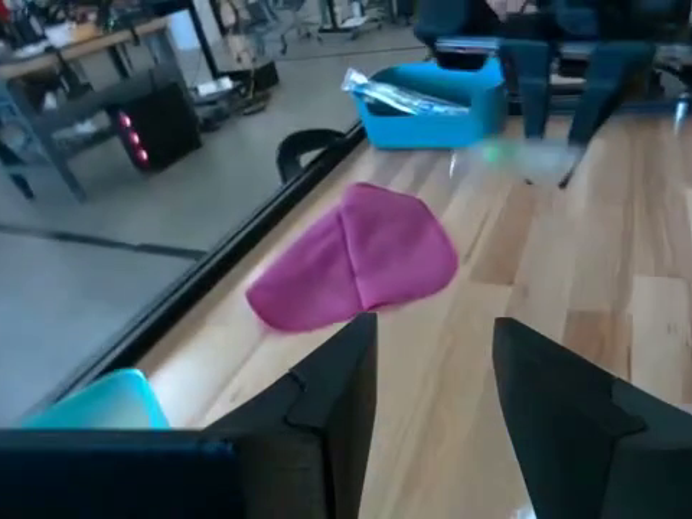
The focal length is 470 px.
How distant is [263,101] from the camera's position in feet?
15.207

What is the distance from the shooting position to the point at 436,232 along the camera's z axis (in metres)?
0.451

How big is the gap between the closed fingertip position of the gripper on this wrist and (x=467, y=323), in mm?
249

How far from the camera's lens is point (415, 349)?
1.103 feet

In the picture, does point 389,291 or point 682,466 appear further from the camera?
point 389,291

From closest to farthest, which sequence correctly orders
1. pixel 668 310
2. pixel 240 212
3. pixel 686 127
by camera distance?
1. pixel 668 310
2. pixel 686 127
3. pixel 240 212

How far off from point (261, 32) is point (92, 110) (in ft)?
9.250

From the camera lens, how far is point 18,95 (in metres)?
3.343

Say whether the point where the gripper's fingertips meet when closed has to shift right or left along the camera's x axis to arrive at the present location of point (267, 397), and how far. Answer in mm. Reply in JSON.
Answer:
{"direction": "left", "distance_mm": 33}

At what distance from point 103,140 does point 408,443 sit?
14.654ft

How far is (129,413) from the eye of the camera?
295 millimetres

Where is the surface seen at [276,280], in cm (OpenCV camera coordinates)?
(-6.0, 1.8, 41.9)

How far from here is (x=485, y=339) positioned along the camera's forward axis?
0.327m

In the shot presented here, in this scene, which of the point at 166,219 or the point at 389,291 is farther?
the point at 166,219

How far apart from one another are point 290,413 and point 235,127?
172.25 inches

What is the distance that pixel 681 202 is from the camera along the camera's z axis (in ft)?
1.314

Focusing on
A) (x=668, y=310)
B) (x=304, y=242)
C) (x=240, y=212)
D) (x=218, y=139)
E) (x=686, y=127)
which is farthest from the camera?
(x=218, y=139)

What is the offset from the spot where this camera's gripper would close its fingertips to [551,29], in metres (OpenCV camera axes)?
(0.093, -0.148, 0.141)

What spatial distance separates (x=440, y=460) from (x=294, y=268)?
0.730 ft

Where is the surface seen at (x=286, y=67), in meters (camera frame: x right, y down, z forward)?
(-0.663, -2.169, 5.358)

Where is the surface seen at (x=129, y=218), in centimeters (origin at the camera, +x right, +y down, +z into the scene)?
(-134.1, -25.5, 304.6)

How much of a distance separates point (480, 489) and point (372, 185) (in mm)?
358

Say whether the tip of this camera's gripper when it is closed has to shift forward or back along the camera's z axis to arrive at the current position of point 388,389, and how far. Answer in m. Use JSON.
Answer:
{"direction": "forward", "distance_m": 0.205}

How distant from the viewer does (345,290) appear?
407mm

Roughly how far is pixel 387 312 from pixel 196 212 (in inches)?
106.83

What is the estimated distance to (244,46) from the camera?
17.168 feet

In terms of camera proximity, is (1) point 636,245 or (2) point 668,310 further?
(1) point 636,245
